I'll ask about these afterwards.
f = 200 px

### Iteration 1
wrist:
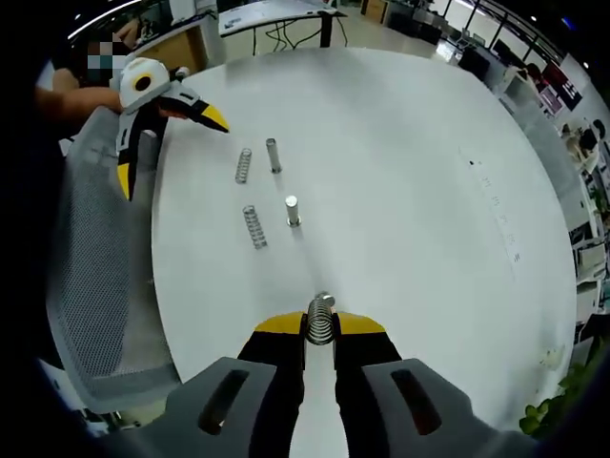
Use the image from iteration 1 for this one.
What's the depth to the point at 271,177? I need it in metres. 0.262

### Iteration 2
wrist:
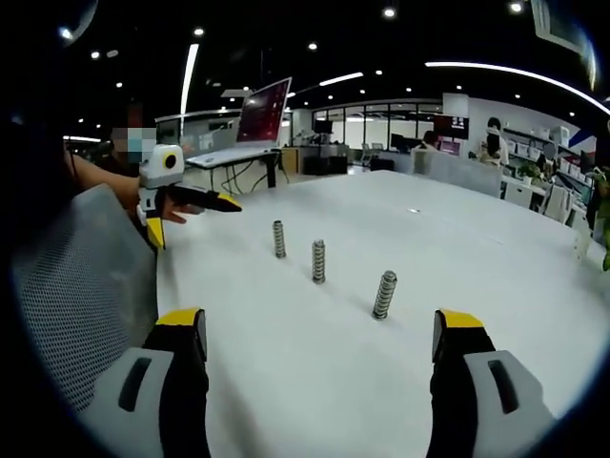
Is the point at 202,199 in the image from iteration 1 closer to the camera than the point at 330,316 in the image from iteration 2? no
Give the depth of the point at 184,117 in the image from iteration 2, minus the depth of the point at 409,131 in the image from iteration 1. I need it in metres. 3.942
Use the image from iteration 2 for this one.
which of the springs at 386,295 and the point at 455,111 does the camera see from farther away point at 455,111
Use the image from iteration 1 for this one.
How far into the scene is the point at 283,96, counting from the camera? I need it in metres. 0.326
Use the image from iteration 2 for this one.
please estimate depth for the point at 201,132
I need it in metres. 4.666
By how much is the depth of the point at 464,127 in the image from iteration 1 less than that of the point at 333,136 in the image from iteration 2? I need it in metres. 4.906
